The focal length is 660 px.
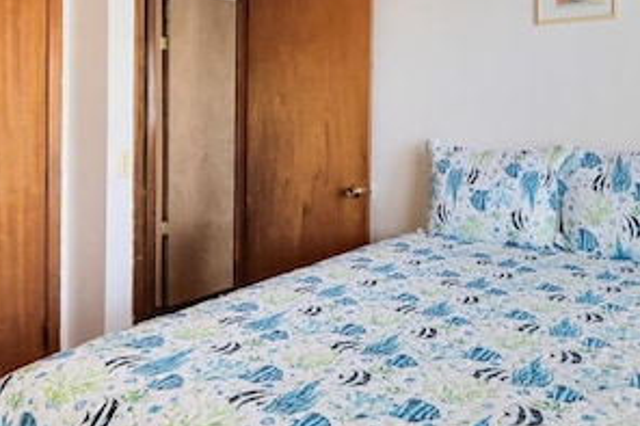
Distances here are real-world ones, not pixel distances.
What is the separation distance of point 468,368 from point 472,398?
15 cm

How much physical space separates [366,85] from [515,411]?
2.15 m

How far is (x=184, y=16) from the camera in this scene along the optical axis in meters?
4.12

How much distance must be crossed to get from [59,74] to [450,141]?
174 centimetres

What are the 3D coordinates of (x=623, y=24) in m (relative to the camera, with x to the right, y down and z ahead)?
(1.20, -0.74, 2.51)

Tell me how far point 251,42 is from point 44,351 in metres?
1.77

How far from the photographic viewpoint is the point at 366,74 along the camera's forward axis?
3.11 metres

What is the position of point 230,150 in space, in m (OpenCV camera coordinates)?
(-0.62, -0.45, 4.56)

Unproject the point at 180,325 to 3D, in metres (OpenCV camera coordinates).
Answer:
(-0.33, 0.26, 1.63)

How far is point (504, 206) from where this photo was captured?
2560 mm

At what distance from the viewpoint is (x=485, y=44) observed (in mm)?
2845

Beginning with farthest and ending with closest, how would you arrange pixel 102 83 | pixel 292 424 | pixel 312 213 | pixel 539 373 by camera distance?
pixel 312 213 → pixel 102 83 → pixel 539 373 → pixel 292 424

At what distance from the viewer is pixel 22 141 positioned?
8.84ft

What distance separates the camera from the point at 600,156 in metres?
2.49

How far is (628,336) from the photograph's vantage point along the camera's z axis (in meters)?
1.56

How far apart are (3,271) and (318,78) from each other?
64.1 inches

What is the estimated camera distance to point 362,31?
3.10 metres

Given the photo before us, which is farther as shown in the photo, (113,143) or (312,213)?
(312,213)

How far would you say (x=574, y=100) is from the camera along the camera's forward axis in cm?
266

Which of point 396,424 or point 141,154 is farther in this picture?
point 141,154

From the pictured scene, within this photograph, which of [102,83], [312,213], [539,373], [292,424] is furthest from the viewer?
[312,213]

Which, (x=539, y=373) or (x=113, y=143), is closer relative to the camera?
(x=539, y=373)

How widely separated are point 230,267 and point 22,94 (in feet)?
7.55
